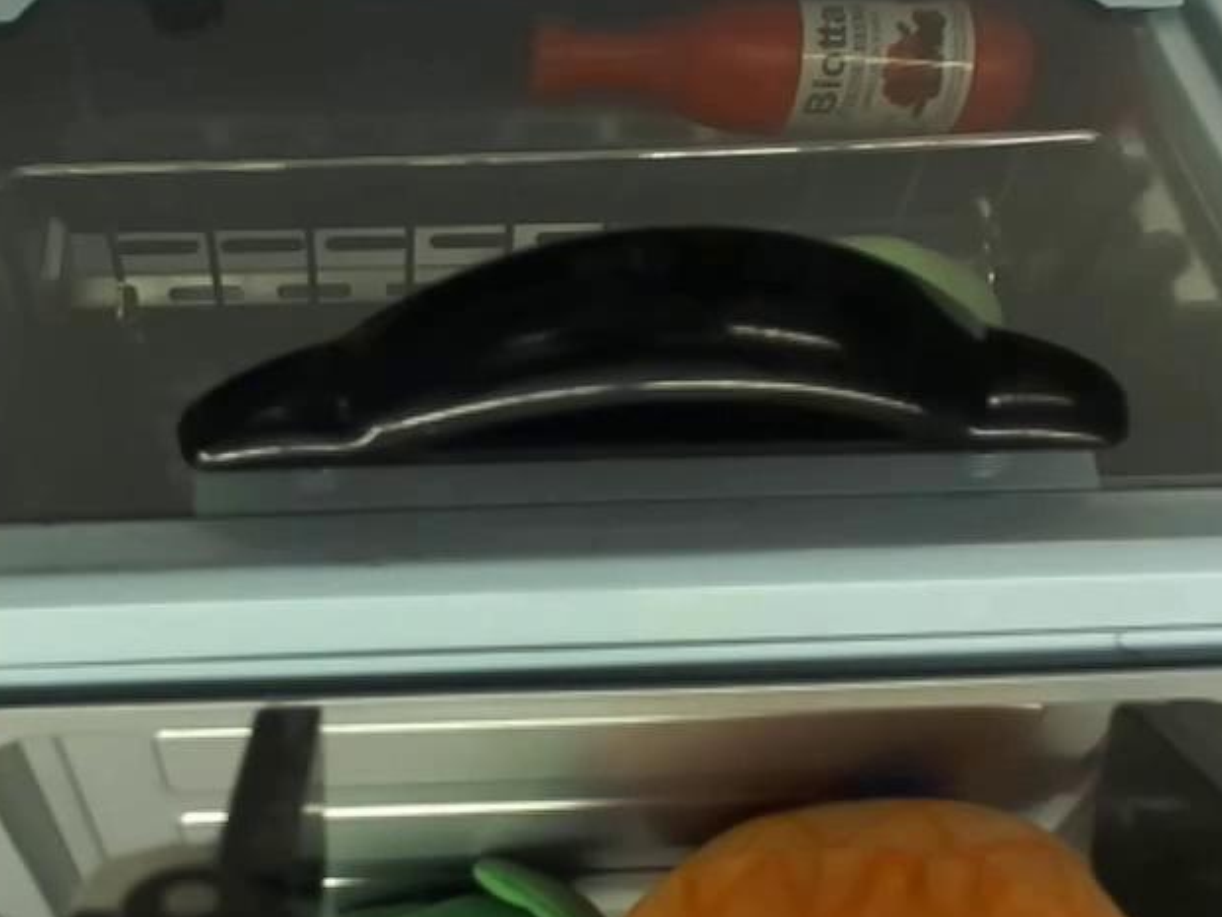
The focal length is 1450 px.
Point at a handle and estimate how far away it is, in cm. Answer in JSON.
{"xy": [641, 340], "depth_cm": 19.3}
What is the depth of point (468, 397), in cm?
19.6
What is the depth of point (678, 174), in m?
0.274
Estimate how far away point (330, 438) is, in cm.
20.1
